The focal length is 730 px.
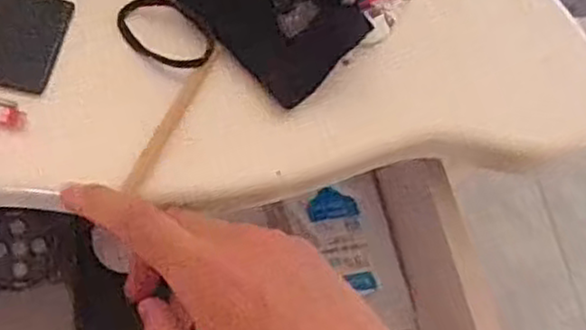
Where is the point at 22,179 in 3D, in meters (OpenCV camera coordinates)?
(-0.144, 0.009, 0.372)

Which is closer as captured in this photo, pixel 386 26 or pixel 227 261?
pixel 227 261

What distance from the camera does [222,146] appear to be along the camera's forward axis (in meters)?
0.41

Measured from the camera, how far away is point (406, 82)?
1.464 feet

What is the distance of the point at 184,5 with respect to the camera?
1.410ft

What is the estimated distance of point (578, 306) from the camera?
3.169 feet

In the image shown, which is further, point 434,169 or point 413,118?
point 434,169

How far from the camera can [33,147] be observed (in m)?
0.38

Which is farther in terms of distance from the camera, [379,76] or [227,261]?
[379,76]

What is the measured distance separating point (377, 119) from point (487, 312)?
0.455 ft

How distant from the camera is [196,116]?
409 mm

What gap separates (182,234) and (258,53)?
14.7cm

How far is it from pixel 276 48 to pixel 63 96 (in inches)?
4.97

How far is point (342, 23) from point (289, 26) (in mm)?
31

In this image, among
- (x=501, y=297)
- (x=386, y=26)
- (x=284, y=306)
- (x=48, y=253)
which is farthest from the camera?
(x=501, y=297)

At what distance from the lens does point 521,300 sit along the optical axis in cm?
94.2

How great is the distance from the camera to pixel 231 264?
0.31 meters

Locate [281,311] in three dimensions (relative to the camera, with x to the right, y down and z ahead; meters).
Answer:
(-0.006, 0.059, 0.308)

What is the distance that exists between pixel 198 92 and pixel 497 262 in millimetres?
632

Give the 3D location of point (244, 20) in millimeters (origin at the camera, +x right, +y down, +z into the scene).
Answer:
(-28, -86, 427)

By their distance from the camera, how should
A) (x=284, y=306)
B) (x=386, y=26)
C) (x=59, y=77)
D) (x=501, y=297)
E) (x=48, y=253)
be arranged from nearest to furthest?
(x=284, y=306) → (x=59, y=77) → (x=386, y=26) → (x=48, y=253) → (x=501, y=297)

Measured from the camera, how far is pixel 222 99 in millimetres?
414

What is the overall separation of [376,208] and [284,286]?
0.26 meters
